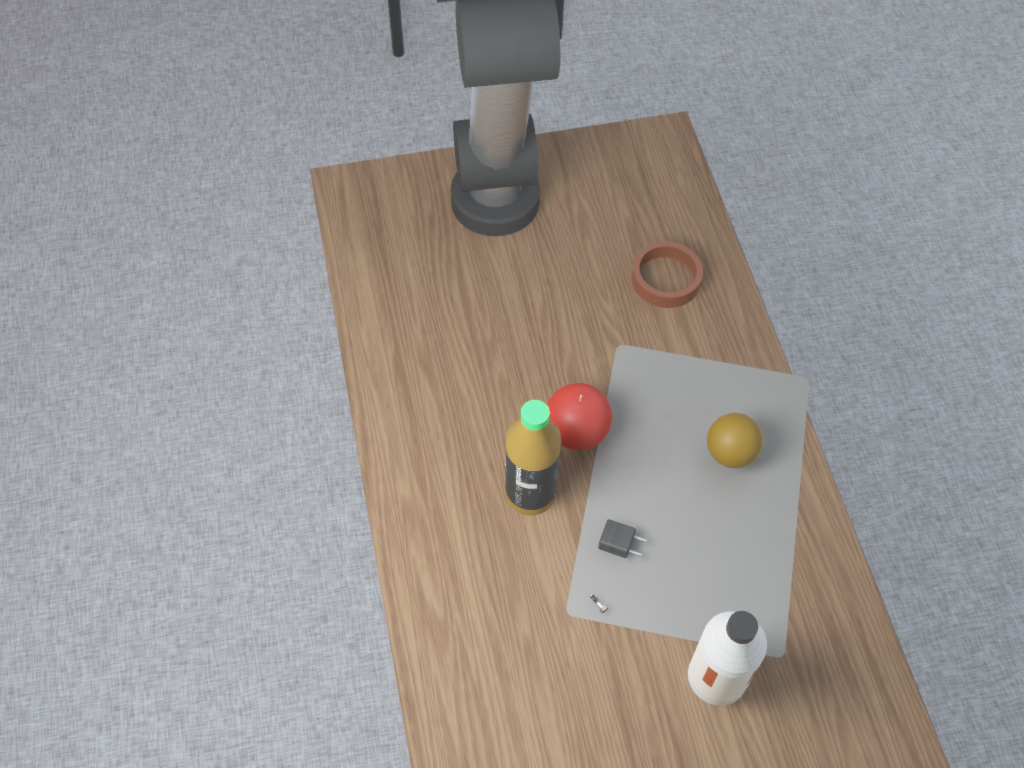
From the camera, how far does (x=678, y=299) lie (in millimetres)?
1558

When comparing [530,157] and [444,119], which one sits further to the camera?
[444,119]

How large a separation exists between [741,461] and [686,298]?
261 millimetres

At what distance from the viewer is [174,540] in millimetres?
2163

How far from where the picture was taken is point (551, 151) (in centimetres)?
171.4

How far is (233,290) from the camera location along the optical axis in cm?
245.7

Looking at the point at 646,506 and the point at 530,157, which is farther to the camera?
the point at 530,157

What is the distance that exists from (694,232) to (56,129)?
1.69 meters

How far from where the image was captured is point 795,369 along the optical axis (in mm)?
2372

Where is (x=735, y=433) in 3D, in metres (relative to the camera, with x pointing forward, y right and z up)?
(1.398, 0.262, -0.058)

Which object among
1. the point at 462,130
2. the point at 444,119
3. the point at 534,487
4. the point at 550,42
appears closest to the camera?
the point at 550,42

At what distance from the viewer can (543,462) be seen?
130.2cm

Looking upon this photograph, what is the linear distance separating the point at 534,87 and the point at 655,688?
1791 millimetres

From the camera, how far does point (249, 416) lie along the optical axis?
230.1cm

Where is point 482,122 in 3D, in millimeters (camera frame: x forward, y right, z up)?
(1422, -35, 312)

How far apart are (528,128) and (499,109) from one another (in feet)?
0.56

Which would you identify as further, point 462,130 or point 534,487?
point 462,130

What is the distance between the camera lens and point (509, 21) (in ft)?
4.07

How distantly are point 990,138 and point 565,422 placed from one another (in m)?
1.76

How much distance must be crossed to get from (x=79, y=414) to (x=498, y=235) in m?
1.09

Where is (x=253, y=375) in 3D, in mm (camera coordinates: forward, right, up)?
(2350, -509, 17)

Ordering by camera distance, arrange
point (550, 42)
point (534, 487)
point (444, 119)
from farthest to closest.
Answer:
point (444, 119)
point (534, 487)
point (550, 42)

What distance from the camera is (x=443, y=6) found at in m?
2.91
